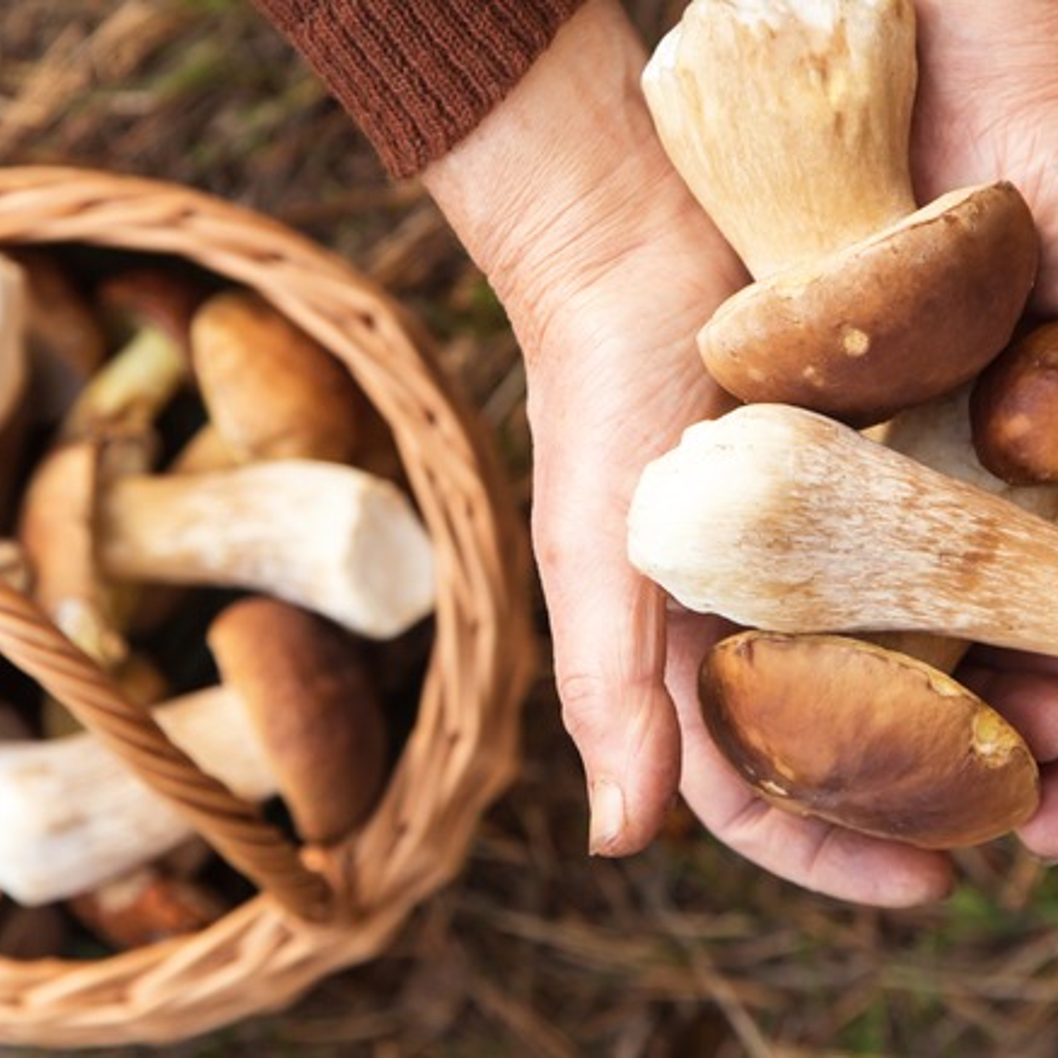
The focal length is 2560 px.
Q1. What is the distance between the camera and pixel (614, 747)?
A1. 532 millimetres

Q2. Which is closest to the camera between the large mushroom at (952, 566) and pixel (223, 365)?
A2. The large mushroom at (952, 566)

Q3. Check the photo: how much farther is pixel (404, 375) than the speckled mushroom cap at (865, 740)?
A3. 154 millimetres

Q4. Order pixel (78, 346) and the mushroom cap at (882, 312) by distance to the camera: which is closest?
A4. The mushroom cap at (882, 312)

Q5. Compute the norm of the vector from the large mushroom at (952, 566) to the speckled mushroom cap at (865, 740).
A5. 45 millimetres

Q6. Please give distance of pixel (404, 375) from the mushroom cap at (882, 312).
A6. 185 millimetres

